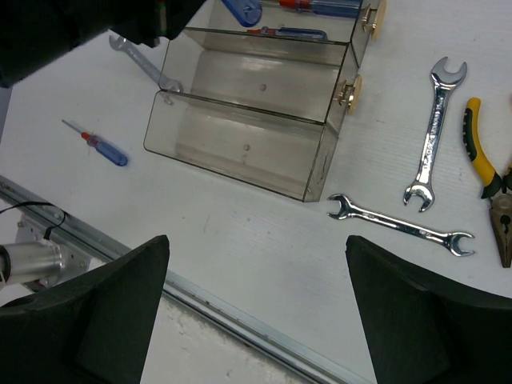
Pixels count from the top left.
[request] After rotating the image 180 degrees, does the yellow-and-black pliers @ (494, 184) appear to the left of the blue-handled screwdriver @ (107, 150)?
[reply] Yes
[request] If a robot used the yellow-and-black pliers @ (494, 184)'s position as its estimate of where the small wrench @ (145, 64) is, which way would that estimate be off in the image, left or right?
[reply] Right
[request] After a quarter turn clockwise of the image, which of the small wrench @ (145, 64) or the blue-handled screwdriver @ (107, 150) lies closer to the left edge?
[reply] The blue-handled screwdriver
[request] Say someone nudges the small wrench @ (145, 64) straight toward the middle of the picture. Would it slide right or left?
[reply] Right
